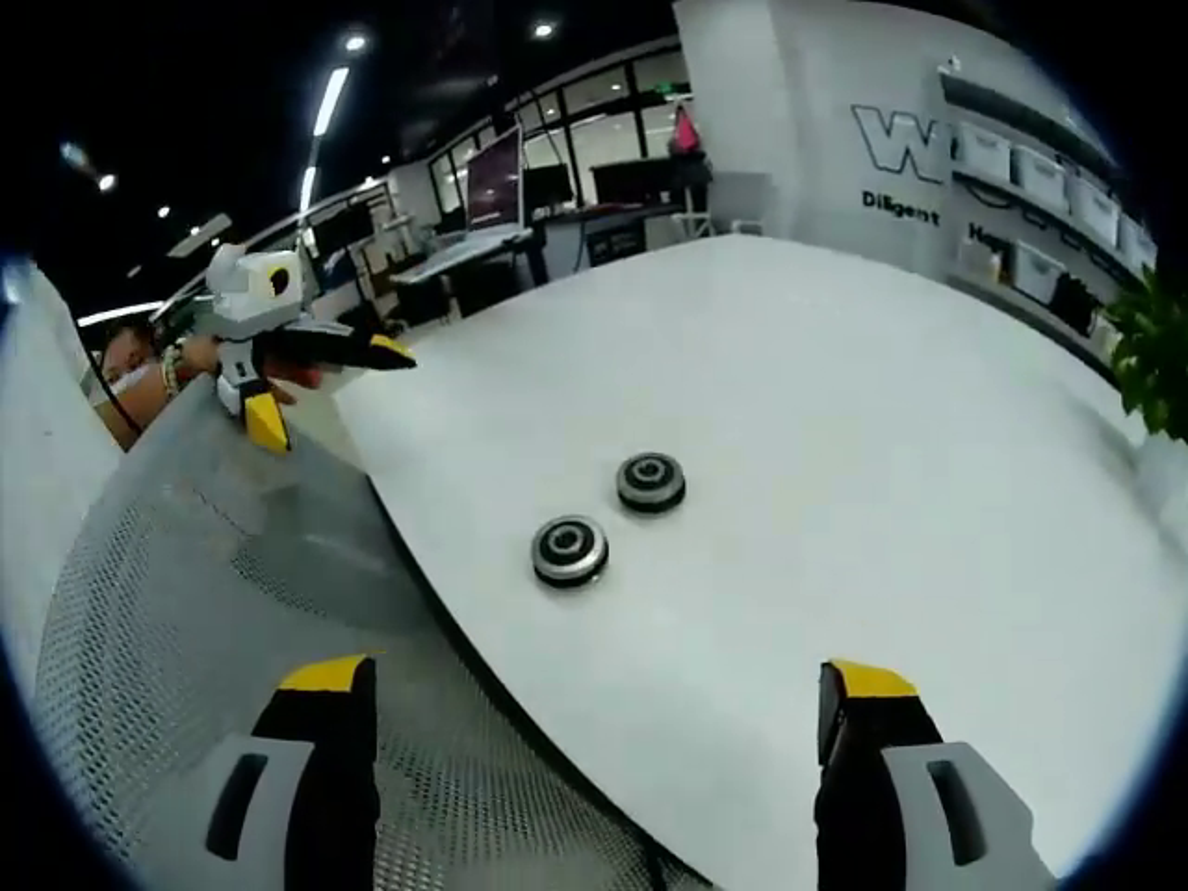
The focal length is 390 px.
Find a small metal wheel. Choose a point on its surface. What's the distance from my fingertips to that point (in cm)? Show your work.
Where the fingertips would meet: at (610, 649), depth ≈ 12.5 cm
Small metal wheel: at (570, 552), depth ≈ 20.6 cm
Ahead = object depth - fingertip depth = 20.6 - 12.5 = 8.1 cm
Right of the fingertips ≈ -1.9 cm
Down from the fingertips ≈ -1.8 cm
Straight-line distance = √(ahead² + right² + down²) = √(8.1² + (-1.9)² + (-1.8)²) = 8.5 cm
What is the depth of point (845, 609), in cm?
17.0
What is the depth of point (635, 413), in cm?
32.2
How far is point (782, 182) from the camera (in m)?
1.675
